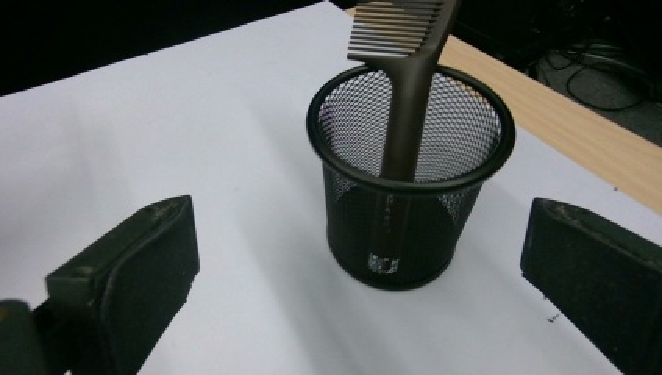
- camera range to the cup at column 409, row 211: 15 centimetres
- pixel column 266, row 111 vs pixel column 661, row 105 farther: pixel column 661, row 105
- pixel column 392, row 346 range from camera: 18 centimetres
